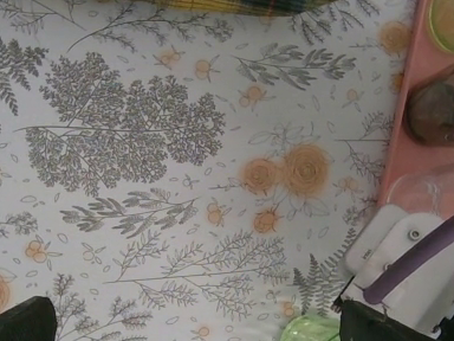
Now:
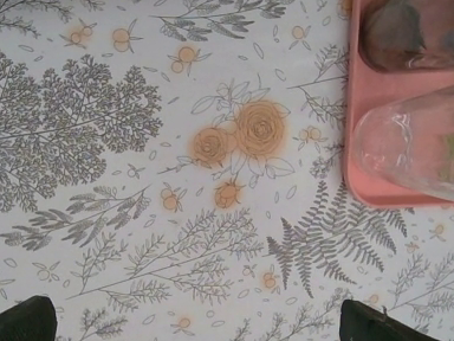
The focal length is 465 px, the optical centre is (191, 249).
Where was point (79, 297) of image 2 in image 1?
[115, 284]
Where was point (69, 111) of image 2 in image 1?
[145, 118]
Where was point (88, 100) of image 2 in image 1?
[163, 112]
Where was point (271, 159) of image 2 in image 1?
[310, 198]
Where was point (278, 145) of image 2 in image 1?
[318, 187]
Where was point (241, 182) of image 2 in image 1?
[280, 213]
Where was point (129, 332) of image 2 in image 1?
[152, 328]
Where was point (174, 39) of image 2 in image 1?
[246, 78]
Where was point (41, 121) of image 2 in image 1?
[120, 121]
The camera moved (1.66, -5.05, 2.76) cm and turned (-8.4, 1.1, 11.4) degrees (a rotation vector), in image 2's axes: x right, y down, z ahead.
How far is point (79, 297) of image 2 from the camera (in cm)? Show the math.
In image 1: (115, 284)
Lens distortion: small
With the camera's turn undone = (115, 284) rotated by (8.4, -1.1, -11.4) degrees = (108, 231)
Shift in y = 231 - 297 = -66 px
Pixels from centre = 231 - 249 = -18 px
Depth = (focal length · move down - pixels from centre · move ahead) / shift = (465 · (-5.05) - (-18) · 2.76) / (-66) = (-2348.25 - (-49.68)) / (-66) = -2298.57 / (-66) = 34.8 cm
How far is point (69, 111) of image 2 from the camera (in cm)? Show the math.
In image 1: (145, 118)
Lens distortion: small
With the camera's turn undone = (145, 118) rotated by (8.4, -1.1, -11.4) degrees = (100, 54)
Shift in y = 54 - 111 = -57 px
Pixels from centre = 54 - 249 = -195 px
Depth = (focal length · move down - pixels from centre · move ahead) / shift = (465 · (-5.05) - (-195) · 2.76) / (-57) = (-2348.25 - (-538.2)) / (-57) = -1810.05 / (-57) = 31.8 cm
